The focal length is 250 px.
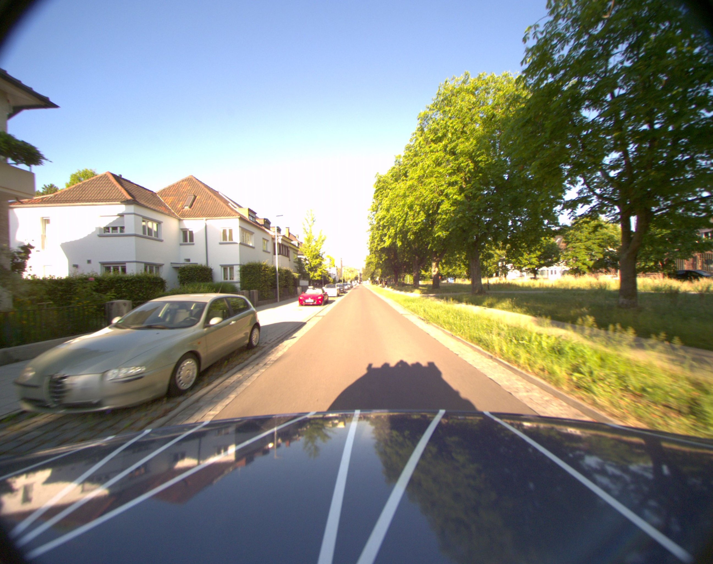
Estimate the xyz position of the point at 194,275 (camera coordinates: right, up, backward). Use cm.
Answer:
(-1171, 69, -1790)

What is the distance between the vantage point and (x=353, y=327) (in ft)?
30.7

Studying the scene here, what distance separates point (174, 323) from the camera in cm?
508

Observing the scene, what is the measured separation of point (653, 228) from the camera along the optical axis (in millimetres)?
8842

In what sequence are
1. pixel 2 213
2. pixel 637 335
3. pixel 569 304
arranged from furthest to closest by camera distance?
pixel 569 304
pixel 2 213
pixel 637 335

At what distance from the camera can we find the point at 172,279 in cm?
1926

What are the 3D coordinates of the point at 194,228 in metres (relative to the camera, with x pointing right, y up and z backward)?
(-13.14, 4.48, -20.07)

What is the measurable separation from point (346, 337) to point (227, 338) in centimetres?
359

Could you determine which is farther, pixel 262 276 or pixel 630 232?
pixel 262 276

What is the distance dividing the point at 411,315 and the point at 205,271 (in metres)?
15.7

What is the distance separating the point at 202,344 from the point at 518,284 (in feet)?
105

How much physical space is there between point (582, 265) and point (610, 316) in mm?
36424

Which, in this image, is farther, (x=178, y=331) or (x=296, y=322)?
(x=296, y=322)

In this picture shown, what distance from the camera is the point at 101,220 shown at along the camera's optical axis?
16.1 m

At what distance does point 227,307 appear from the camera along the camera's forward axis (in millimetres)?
5407

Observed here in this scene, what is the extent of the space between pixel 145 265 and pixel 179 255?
3.40m

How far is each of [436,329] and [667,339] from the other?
502 centimetres

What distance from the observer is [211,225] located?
2007cm

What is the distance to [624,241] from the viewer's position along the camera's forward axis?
25.8 feet

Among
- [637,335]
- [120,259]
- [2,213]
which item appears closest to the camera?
[637,335]

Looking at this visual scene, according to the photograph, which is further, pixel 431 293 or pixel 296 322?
pixel 431 293

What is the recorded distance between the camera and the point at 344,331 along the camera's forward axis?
877 cm

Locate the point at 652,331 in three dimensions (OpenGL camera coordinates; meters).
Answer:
(6.46, -1.03, -5.49)
